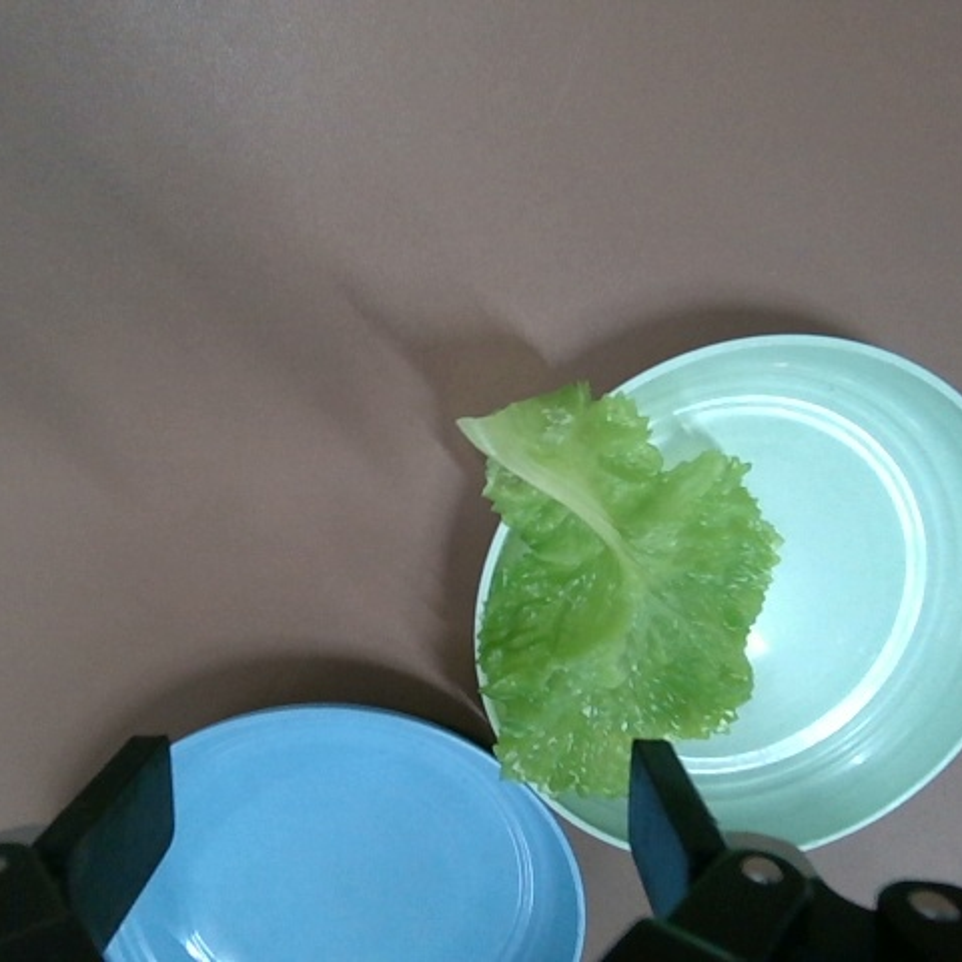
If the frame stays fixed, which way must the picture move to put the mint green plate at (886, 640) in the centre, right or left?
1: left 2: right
1
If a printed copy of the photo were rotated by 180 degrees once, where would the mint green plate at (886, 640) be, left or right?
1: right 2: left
2
